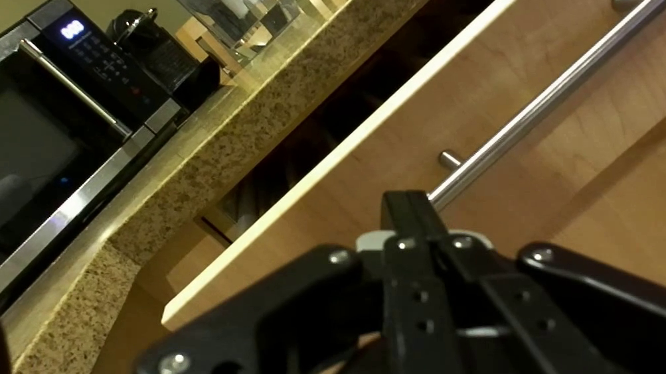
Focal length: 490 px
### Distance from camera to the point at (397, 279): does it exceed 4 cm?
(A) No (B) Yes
B

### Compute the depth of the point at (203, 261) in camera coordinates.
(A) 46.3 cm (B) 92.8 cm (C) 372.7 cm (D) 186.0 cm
A

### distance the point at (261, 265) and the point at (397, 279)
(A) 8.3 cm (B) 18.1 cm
B

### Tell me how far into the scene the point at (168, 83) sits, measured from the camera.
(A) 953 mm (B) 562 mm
A

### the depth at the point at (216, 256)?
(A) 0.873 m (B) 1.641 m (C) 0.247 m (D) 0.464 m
D

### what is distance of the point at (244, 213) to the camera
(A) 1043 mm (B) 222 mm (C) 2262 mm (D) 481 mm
D

